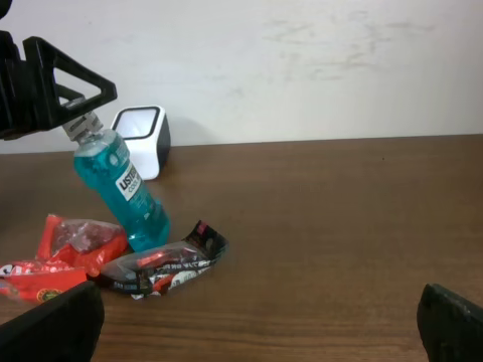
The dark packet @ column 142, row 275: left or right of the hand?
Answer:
For the dark packet @ column 142, row 275, it's left.
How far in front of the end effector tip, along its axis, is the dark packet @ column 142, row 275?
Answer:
Around 170 mm to go.
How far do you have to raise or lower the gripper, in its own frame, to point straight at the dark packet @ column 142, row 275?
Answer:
Shift 139 mm down.
